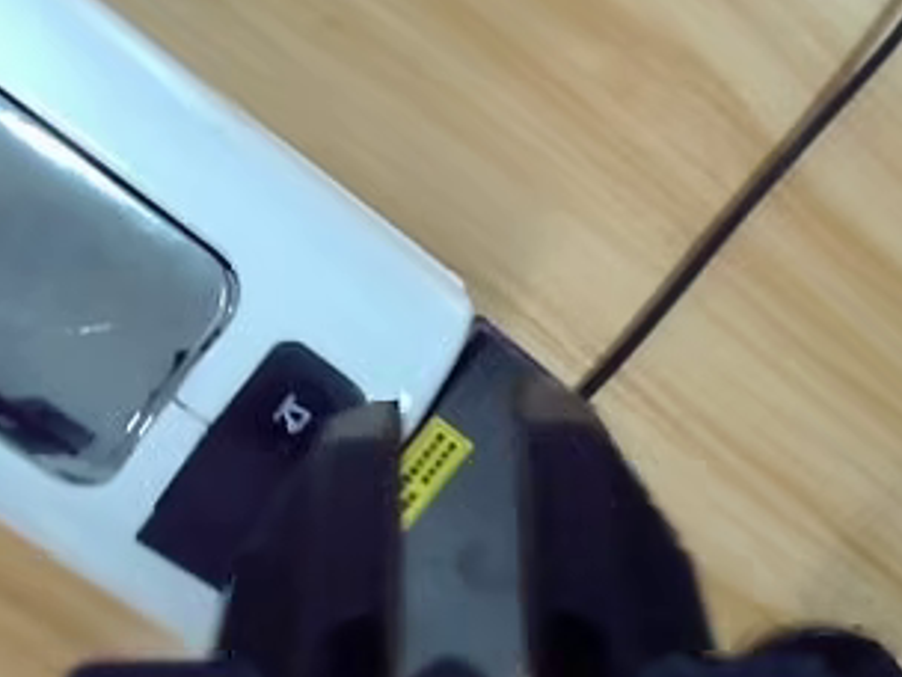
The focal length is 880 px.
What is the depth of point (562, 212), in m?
0.382
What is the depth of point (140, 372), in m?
0.156
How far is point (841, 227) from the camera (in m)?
0.400
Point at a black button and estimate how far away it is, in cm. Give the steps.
Position in the image: (215, 503)
Opposite edges: (175, 564), (323, 363)
Size in pixels = sqrt((323 - 175)^2 + (564 - 363)^2) = 250 px
True size: about 4.7 cm
Depth = focal length * true size / size in pixels = 880 * 4.7 / 250 = 16.5 cm
